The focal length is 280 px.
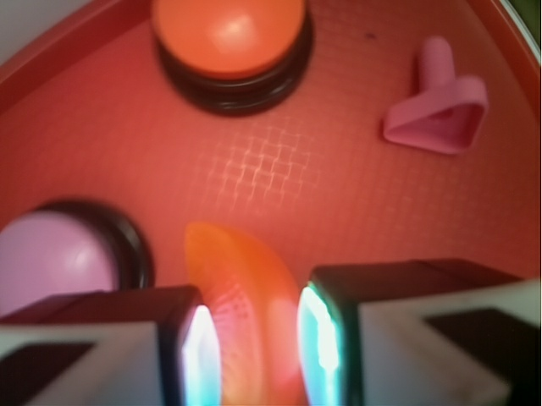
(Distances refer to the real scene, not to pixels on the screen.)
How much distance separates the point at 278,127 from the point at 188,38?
64 millimetres

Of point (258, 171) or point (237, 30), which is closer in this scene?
point (237, 30)

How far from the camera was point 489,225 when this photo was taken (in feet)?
0.523

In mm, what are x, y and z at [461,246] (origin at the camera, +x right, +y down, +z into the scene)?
(122, 24, 159)

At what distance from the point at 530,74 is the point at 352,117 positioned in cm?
12.6

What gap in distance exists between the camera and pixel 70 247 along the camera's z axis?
4.94 inches

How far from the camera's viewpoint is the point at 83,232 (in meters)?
0.128

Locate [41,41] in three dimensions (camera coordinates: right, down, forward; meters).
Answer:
(-0.127, -0.097, 0.148)

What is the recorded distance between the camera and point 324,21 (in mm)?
159

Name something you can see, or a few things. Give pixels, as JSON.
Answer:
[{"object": "crescent", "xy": [246, 288]}]

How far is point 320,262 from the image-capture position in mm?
159

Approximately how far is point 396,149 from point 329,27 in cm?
8.2

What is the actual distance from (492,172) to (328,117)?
0.352 feet

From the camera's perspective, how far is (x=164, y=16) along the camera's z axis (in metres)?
0.126

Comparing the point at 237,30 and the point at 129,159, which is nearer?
the point at 237,30

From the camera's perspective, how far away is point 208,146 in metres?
0.158

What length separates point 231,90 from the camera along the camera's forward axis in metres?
0.139
